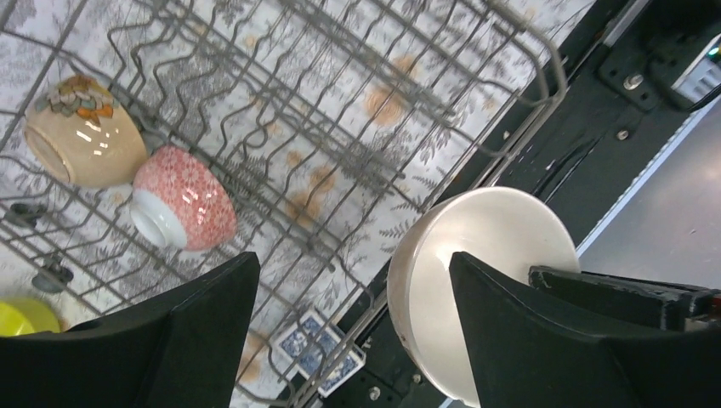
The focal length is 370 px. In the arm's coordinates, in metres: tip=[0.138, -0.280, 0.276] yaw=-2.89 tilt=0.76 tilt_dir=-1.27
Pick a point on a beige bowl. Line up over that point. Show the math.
Beige bowl: at (86, 144)
Where the gripper would land: (370, 196)
Error right in the image ~ -0.257 m
Error up in the image ~ 0.053 m
Image right, in the arm's axes = (cos(yaw), sin(yaw)) = (cos(-2.89), sin(-2.89)) = (-0.969, -0.249)
Image up, in the arm's axes = (-sin(yaw), cos(yaw)) = (0.249, -0.969)
Move = error right * image right + error up * image up = -0.257 * (-0.969, -0.249) + 0.053 * (0.249, -0.969) = (0.262, 0.013) m
Goal = tip + move = (0.138, -0.280) + (0.262, 0.013) = (0.400, -0.267) m
Distance to move = sqrt(0.262**2 + 0.013**2) = 0.262 m
Already lined up (within 0.02 m)? 0.262 >= 0.02, so no
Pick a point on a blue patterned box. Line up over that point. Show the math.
Blue patterned box: at (292, 342)
Where the gripper would land: (370, 196)
Error right in the image ~ -0.089 m
Error up in the image ~ -0.170 m
Image right, in the arm's axes = (cos(yaw), sin(yaw)) = (cos(-2.89), sin(-2.89)) = (-0.969, -0.249)
Image up, in the arm's axes = (-sin(yaw), cos(yaw)) = (0.249, -0.969)
Move = error right * image right + error up * image up = -0.089 * (-0.969, -0.249) + (-0.170) * (0.249, -0.969) = (0.044, 0.187) m
Goal = tip + move = (0.138, -0.280) + (0.044, 0.187) = (0.182, -0.093) m
Distance to move = sqrt(0.044**2 + 0.187**2) = 0.192 m
Already lined up (within 0.02 m)? 0.192 >= 0.02, so no
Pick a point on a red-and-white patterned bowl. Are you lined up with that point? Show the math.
Red-and-white patterned bowl: at (181, 207)
Where the gripper would land: (370, 196)
Error right in the image ~ -0.169 m
Error up in the image ~ -0.004 m
Image right, in the arm's axes = (cos(yaw), sin(yaw)) = (cos(-2.89), sin(-2.89)) = (-0.969, -0.249)
Image up, in the arm's axes = (-sin(yaw), cos(yaw)) = (0.249, -0.969)
Move = error right * image right + error up * image up = -0.169 * (-0.969, -0.249) + (-0.004) * (0.249, -0.969) = (0.163, 0.046) m
Goal = tip + move = (0.138, -0.280) + (0.163, 0.046) = (0.301, -0.234) m
Distance to move = sqrt(0.163**2 + 0.046**2) = 0.169 m
Lined up (within 0.02 m)? 0.169 >= 0.02, so no
